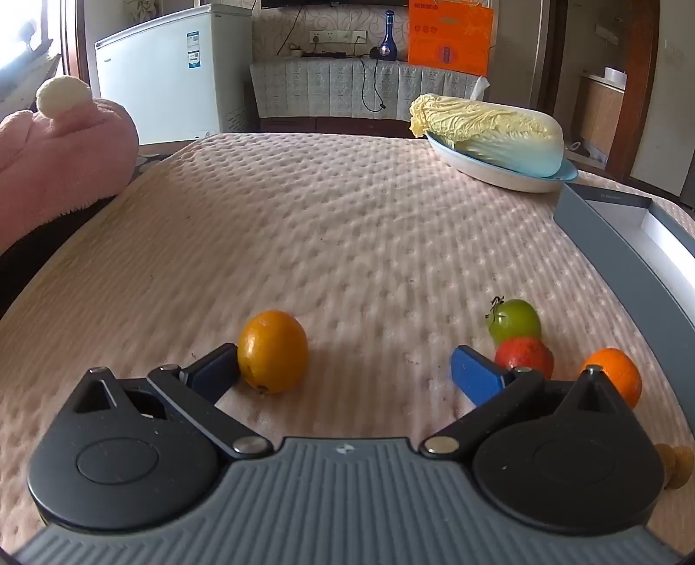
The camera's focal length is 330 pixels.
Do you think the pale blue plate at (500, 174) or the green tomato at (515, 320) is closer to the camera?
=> the green tomato
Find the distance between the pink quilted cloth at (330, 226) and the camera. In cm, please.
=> 24.9 cm
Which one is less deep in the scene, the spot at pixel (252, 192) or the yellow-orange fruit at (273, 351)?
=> the yellow-orange fruit at (273, 351)
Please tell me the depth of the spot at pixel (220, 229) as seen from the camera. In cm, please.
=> 24.2 cm
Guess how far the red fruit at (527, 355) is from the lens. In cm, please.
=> 12.7 cm
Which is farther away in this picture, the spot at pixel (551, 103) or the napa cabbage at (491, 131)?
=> the spot at pixel (551, 103)
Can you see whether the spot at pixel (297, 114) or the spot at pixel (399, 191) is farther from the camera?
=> the spot at pixel (297, 114)
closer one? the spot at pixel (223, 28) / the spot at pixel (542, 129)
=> the spot at pixel (542, 129)
